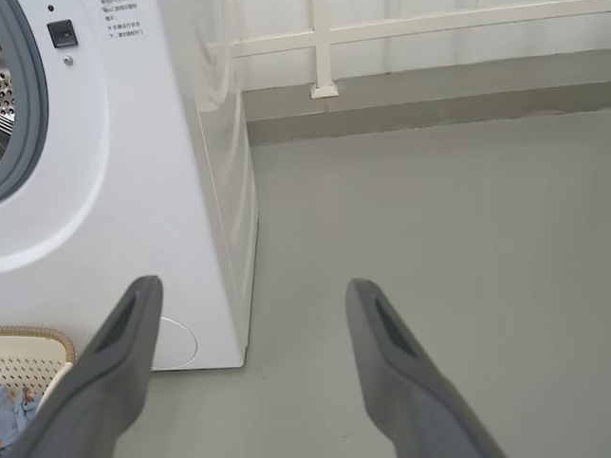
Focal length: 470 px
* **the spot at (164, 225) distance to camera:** 0.469 meters.
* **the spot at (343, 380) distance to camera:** 0.613 meters.
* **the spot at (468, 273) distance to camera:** 0.763 meters.
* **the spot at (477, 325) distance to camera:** 0.678 meters.
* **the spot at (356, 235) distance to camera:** 0.865 meters.
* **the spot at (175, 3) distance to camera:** 0.392 meters.
